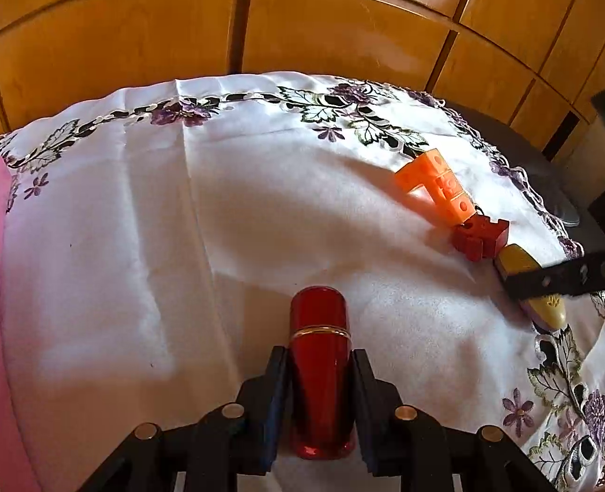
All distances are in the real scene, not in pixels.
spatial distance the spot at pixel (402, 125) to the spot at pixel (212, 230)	0.264 m.
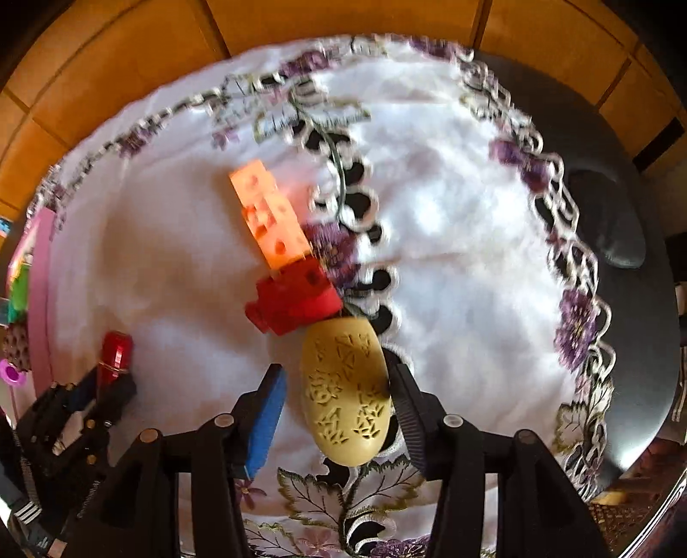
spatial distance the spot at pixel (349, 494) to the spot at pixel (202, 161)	0.265 m.
